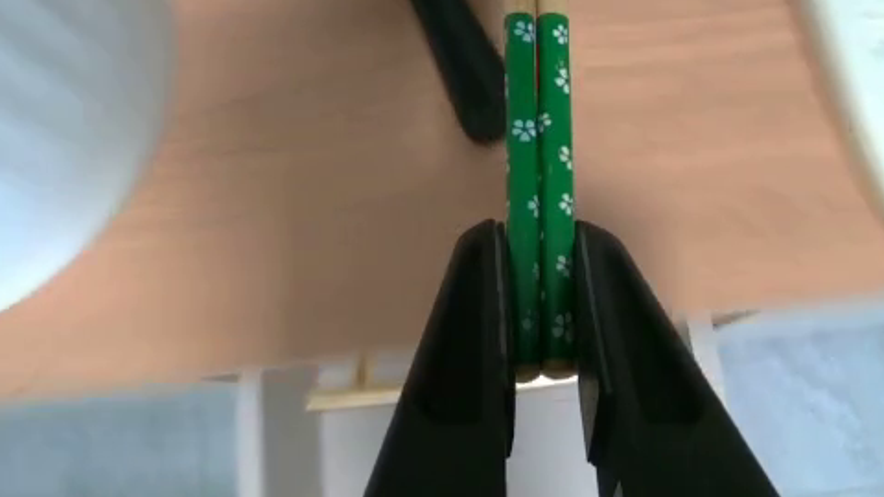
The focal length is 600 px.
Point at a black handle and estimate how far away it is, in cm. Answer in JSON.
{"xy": [468, 61], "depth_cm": 18.6}
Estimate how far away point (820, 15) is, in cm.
18.5
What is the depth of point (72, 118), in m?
0.189
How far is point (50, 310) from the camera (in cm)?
17.6
